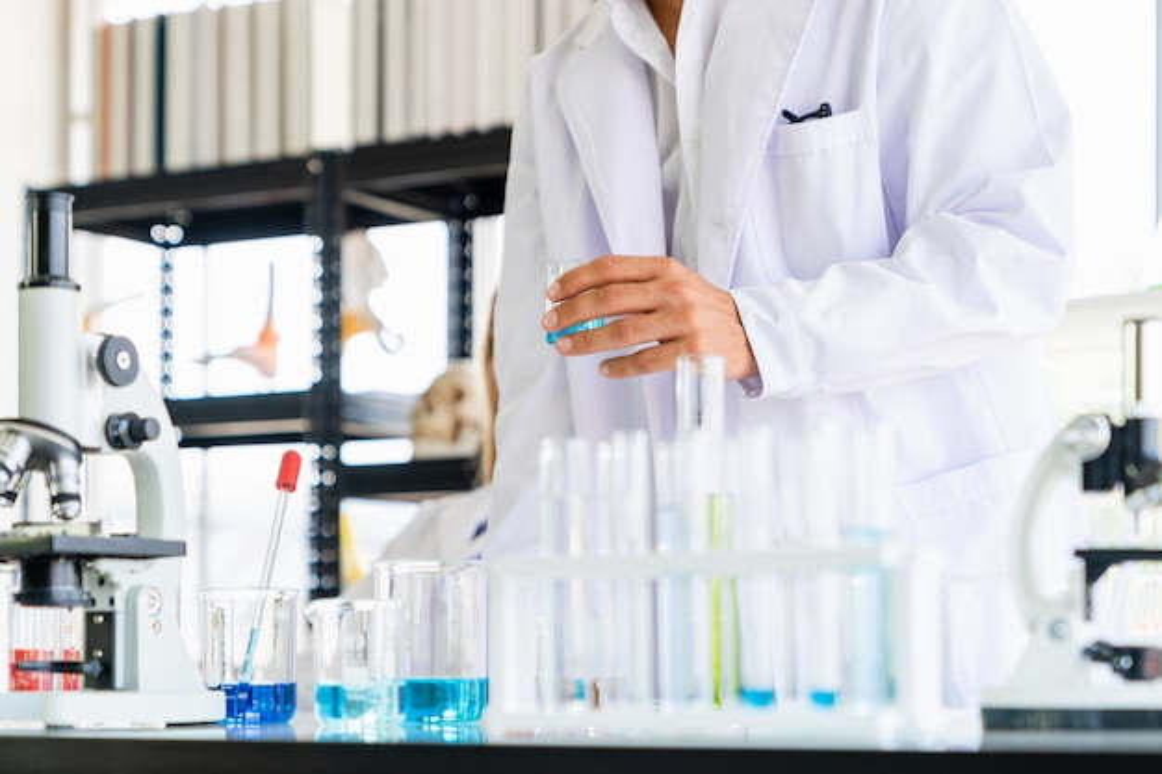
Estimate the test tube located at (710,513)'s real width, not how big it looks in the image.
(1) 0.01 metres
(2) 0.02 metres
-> (2)
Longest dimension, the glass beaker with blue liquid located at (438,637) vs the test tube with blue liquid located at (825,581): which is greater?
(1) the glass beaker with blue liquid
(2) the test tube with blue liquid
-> (2)
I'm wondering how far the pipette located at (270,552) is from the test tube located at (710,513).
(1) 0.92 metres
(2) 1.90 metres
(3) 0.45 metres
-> (3)
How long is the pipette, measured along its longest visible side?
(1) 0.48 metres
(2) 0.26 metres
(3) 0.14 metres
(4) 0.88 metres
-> (3)
